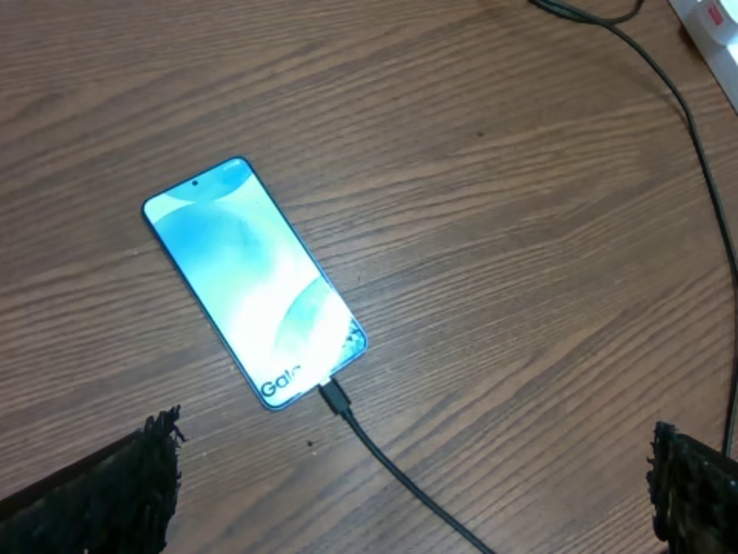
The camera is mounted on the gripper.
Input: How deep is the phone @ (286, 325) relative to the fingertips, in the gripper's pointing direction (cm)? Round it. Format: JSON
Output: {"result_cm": 20}
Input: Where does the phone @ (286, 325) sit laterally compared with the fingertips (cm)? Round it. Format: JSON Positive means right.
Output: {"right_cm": -8}
